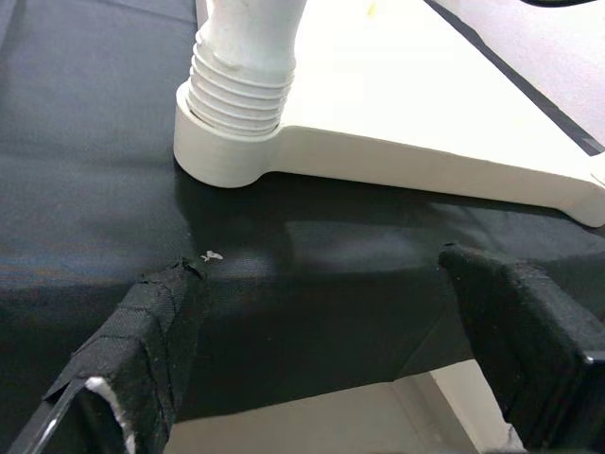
* **camera distance the spot at pixel (21, 227) minus the spot at pixel (494, 344) (centimeters):** 7.4
* **camera distance the spot at pixel (438, 159) minus the socket @ (233, 142) (centimeters):** 8.3
* **camera distance the spot at pixel (191, 136) minus the spot at pixel (231, 16) (centimeters):** 3.4
* **the spot at pixel (357, 311) depth from viewpoint (centimeters):** 22.0
* **the spot at pixel (272, 400) z distance from camera (centimeters):** 24.2
* **the spot at pixel (494, 344) → the spot at pixel (231, 16) length (centimeters):** 15.1
